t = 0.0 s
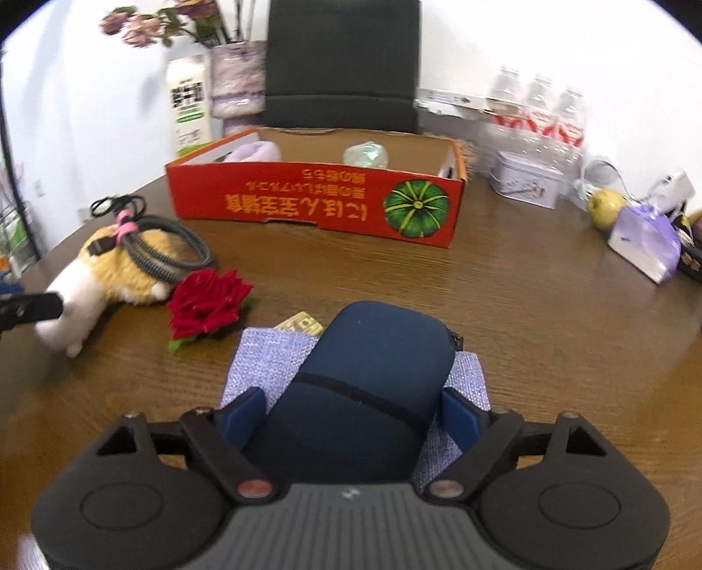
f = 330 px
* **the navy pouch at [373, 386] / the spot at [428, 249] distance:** 7.9 inches.
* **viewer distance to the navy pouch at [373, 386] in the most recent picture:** 5.1 inches.
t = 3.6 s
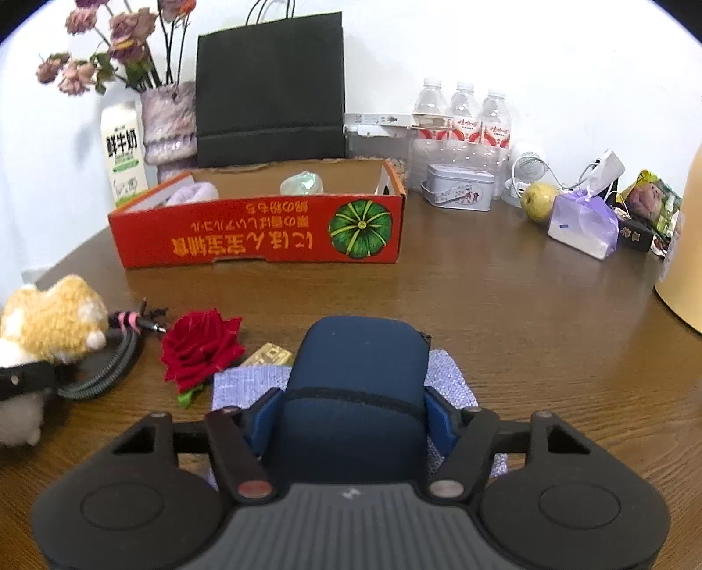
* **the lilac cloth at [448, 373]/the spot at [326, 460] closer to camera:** The spot at [326, 460].
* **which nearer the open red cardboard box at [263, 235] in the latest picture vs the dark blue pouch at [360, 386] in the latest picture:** The dark blue pouch.
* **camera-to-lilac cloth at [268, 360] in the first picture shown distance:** 6.8 inches.
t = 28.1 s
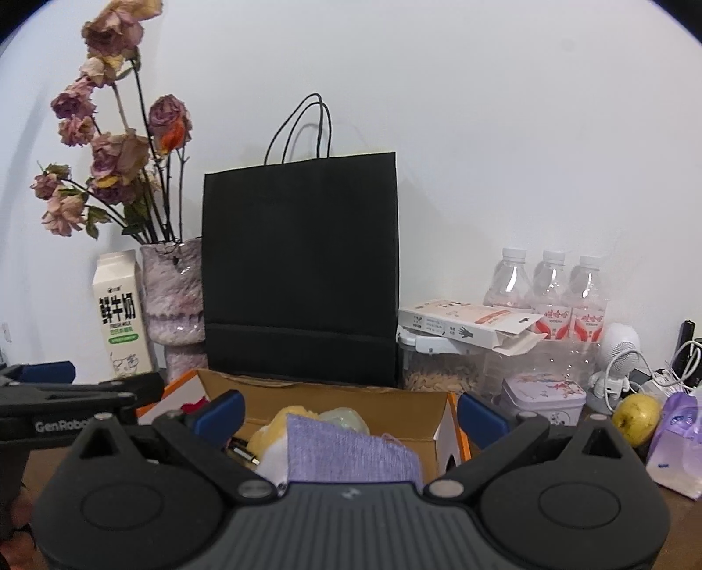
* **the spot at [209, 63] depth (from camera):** 16.1 inches.
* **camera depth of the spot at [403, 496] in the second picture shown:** 2.1 inches.
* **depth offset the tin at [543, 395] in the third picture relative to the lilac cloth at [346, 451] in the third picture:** 5.2 inches.
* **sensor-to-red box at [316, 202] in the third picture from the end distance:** 11.7 inches.
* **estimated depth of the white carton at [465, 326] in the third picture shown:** 12.8 inches.
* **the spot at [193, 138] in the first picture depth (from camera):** 19.1 inches.
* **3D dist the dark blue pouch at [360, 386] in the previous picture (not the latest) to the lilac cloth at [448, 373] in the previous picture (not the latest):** 2.2 inches.
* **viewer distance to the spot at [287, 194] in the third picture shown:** 13.7 inches.
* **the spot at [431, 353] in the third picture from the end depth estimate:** 6.0 inches.
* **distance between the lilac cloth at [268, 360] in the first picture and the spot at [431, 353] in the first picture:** 3.4 inches.
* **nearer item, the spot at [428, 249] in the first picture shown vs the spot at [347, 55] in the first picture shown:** The spot at [428, 249] in the first picture shown.
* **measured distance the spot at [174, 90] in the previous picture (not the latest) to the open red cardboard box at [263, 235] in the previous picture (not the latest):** 15.2 inches.
